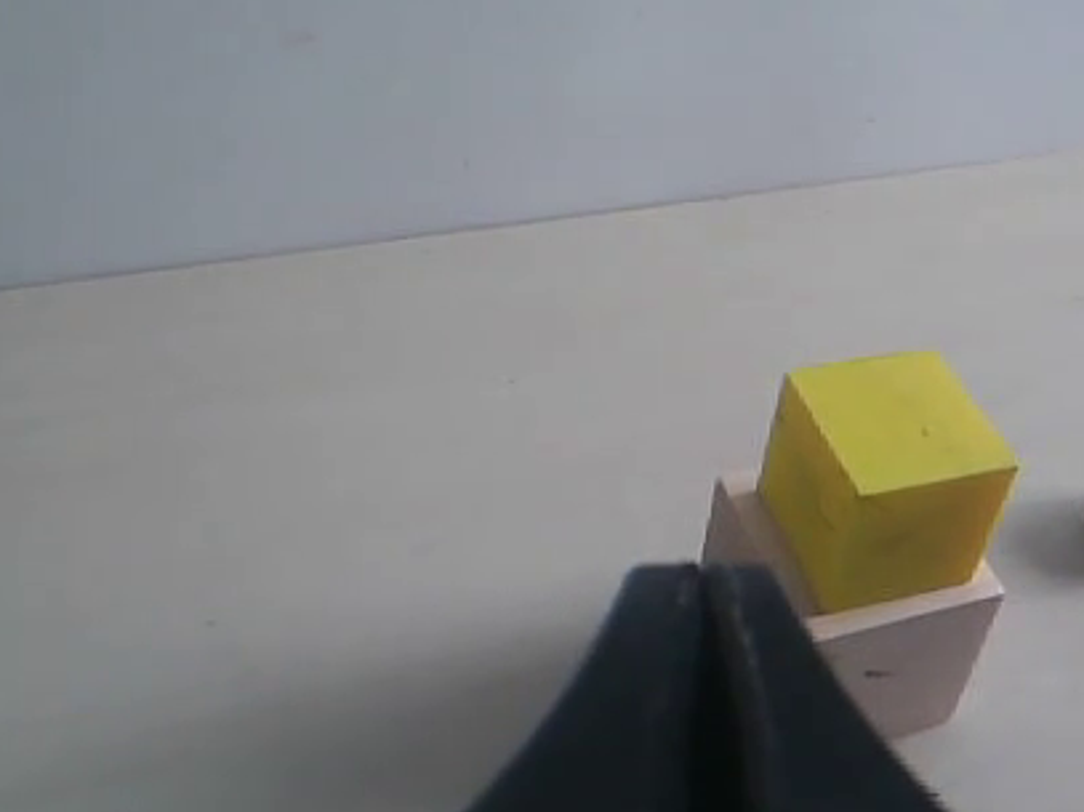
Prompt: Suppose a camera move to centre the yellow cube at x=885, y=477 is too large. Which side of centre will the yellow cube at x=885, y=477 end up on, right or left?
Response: left

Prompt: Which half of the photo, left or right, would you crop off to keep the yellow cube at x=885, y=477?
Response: left

